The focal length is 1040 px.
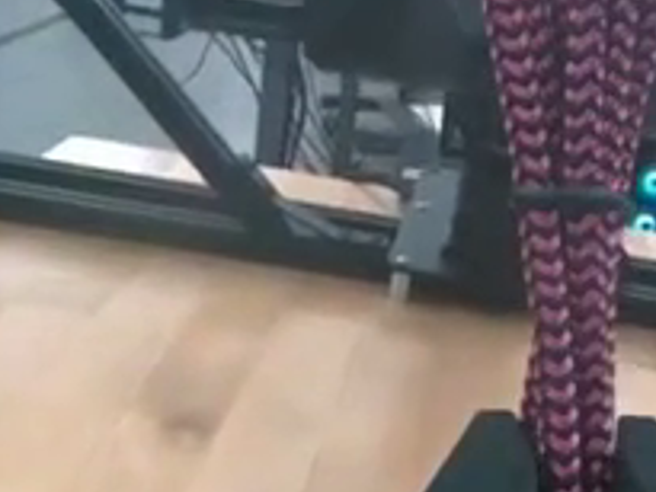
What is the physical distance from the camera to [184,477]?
0.457 meters

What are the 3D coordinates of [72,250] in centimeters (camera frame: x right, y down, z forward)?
(-15.3, 0.4, 67.1)

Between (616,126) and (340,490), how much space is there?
15.11 inches

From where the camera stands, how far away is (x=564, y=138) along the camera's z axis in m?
0.094

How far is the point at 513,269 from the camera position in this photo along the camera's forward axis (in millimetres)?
645

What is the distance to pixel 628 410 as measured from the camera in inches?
21.25

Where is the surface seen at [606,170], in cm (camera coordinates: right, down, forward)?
(2.5, -0.7, 9.3)

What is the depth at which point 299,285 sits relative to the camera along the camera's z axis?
25.75 inches

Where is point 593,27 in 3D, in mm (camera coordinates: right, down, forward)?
(24, -20, 92)

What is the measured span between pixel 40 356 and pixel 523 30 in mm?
486

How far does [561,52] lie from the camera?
0.308 ft

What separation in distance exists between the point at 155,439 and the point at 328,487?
0.274 feet

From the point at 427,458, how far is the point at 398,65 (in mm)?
285

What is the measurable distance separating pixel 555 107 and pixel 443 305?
1.827 feet

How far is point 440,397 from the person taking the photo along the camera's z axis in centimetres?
53.9

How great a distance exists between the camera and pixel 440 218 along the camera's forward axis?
2.351 feet

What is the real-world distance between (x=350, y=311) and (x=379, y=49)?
0.387 metres

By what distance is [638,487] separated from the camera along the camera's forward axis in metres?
0.083
